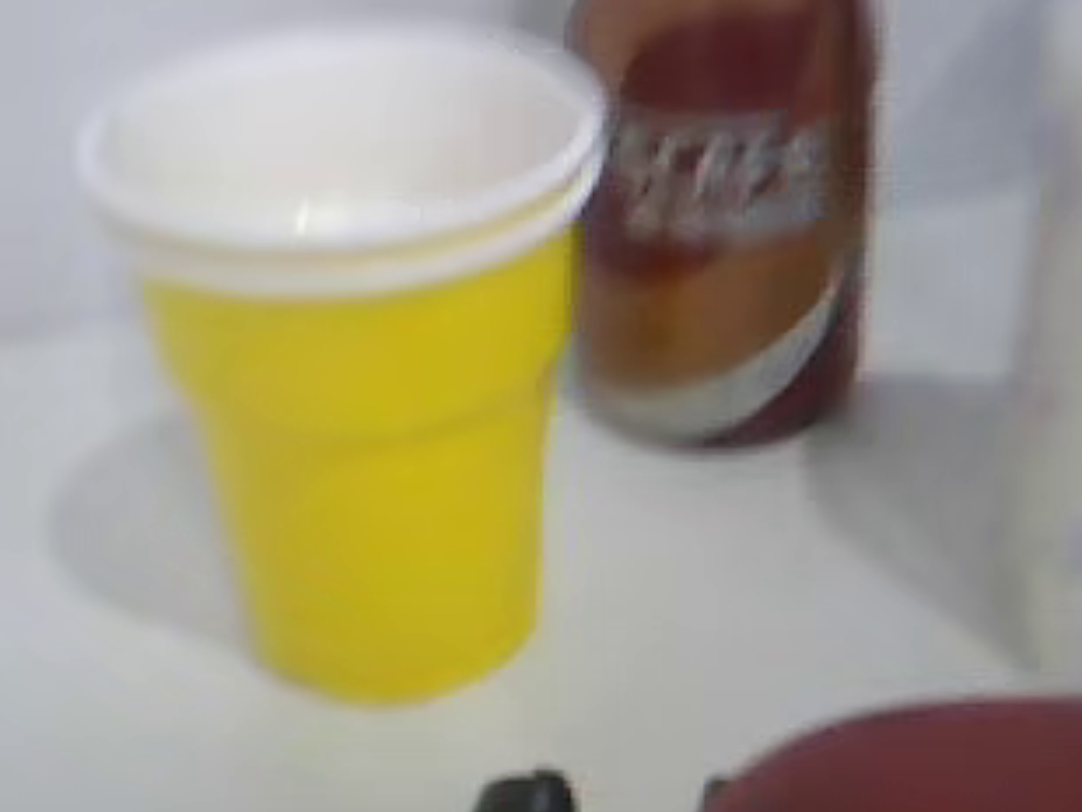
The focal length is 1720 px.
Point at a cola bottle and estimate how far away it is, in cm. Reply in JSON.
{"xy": [719, 19], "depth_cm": 27.7}
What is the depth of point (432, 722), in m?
0.26
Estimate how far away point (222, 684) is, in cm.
26.6
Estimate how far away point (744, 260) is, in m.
0.29
